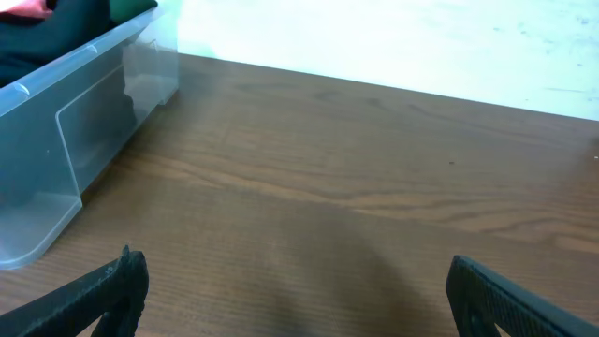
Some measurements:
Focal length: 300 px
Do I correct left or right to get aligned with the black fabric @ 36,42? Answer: left
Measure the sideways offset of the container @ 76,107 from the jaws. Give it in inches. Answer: left by 8
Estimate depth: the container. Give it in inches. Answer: 10
